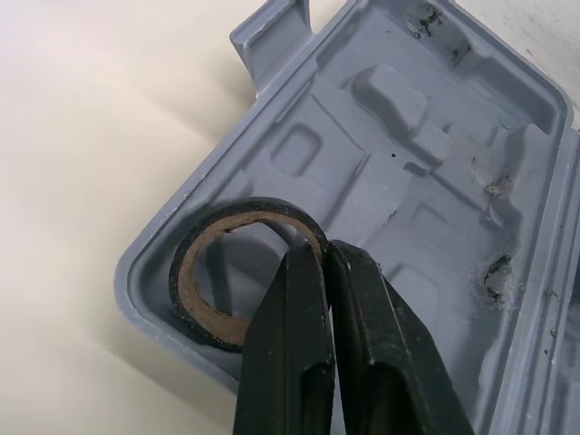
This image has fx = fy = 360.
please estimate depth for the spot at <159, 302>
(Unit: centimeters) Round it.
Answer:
It's roughly 9 centimeters from the lens.
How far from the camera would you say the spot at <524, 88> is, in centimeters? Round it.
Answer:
I'd estimate 18 centimeters.
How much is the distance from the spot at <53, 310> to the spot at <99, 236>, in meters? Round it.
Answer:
I'd say 0.02 meters.
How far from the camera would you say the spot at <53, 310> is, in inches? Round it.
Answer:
The spot at <53, 310> sits about 4 inches away.
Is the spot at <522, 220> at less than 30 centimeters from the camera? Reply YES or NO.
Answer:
YES
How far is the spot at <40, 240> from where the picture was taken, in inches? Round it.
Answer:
Depth: 4 inches.
